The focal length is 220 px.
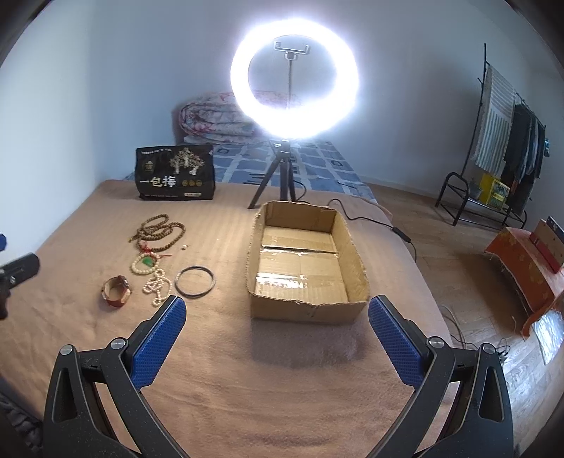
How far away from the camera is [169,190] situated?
0.538m

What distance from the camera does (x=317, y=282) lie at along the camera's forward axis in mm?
362

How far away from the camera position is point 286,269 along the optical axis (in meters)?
0.382

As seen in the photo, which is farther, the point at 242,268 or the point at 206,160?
the point at 206,160

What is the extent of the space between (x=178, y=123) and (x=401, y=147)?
5.729 feet

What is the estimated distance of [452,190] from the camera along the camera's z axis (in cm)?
162.5

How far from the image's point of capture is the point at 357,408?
0.193 m

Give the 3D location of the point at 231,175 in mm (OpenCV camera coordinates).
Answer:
(-165, -215, 762)

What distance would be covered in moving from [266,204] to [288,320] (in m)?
0.252

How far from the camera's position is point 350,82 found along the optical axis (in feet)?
1.075

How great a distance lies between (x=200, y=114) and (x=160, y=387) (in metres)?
1.228

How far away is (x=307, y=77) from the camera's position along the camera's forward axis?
1250mm

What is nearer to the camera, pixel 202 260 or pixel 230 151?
pixel 202 260

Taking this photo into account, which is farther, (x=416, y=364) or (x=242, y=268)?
(x=242, y=268)

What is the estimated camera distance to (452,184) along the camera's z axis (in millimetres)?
1522

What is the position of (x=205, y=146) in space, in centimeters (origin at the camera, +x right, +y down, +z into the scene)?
(-18.6, -22.7, 51.0)

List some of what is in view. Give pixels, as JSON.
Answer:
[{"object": "clothes rack", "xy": [501, 148]}]

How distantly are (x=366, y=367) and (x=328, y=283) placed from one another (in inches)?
6.29
